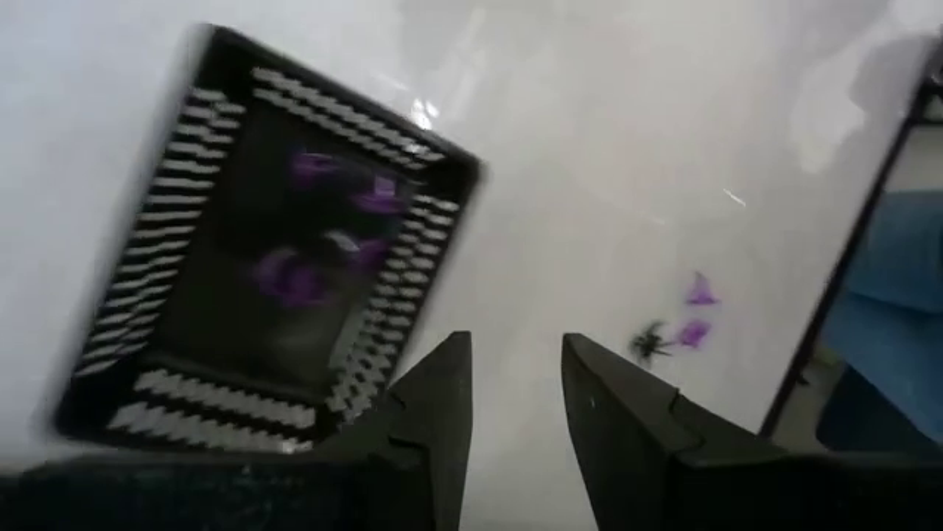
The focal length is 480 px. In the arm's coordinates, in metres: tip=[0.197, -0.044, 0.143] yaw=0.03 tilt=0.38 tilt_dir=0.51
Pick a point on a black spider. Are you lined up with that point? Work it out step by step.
Black spider: at (646, 345)
Where the gripper would land: (418, 272)
Error right in the image ≈ 0.161 m
Error up in the image ≈ -0.067 m
Image right, in the arm's axes = (cos(yaw), sin(yaw)) = (cos(0.03), sin(0.03)) = (1.000, 0.030)
Image up, in the arm's axes = (-sin(yaw), cos(yaw)) = (-0.030, 1.000)
Move = error right × image right + error up × image up = 0.161 × (1.000, 0.030) + (-0.067) × (-0.030, 1.000) = (0.163, -0.062) m
Goal = tip + move = (0.197, -0.044) + (0.163, -0.062) = (0.360, -0.106) m
Distance to move = √(0.163² + (-0.062)²) = 0.174 m
Lined up (within 0.02 m)? 0.174 ≥ 0.02, so no
